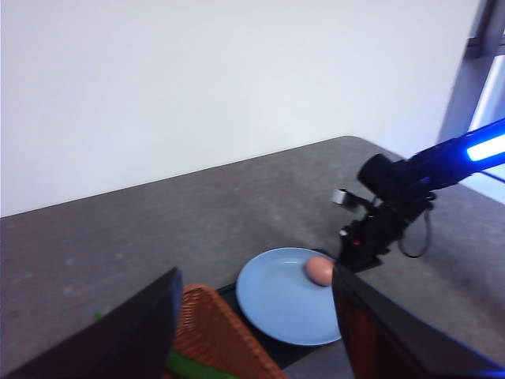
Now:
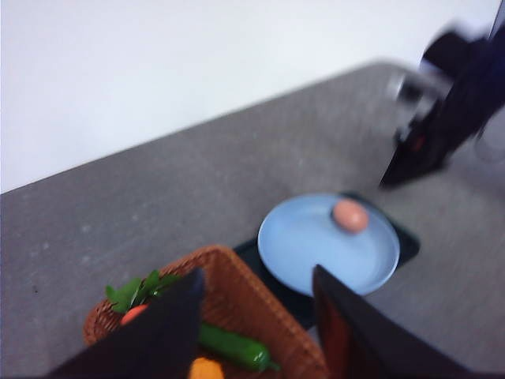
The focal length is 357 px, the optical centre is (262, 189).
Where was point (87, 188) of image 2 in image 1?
[73, 223]
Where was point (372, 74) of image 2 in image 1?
[342, 148]
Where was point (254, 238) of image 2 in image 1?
[233, 284]
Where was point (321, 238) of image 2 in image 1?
[293, 288]
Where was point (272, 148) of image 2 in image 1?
[252, 202]
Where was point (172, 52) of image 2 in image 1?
[171, 110]
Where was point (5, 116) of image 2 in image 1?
[7, 148]
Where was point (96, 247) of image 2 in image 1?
[79, 280]
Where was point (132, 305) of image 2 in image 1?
hidden
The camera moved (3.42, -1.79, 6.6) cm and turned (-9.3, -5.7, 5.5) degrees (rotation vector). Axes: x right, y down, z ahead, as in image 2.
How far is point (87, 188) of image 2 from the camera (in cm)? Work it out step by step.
In image 1: (73, 223)
Lens distortion: small
Without the rotation = (73, 223) rotated by (9.3, 5.7, -5.5) degrees = (118, 180)
Parallax in x = 118 - 87 = 31 px
Pixels from centre = 118 - 262 = -144 px
Depth = (focal length * move right - pixels from centre * move ahead) / parallax = (357 * 3.42 - (-144) * 6.6) / 31 = (1220.94 - (-950.4)) / 31 = 2171.34 / 31 = 70.0 cm
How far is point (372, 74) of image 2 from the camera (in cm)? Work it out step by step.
In image 1: (342, 148)
Lens distortion: small
Without the rotation = (342, 148) rotated by (9.3, 5.7, -5.5) degrees = (376, 76)
Parallax in x = 376 - 372 = 4 px, too small to triangulate
Depth ~ 102.7 cm
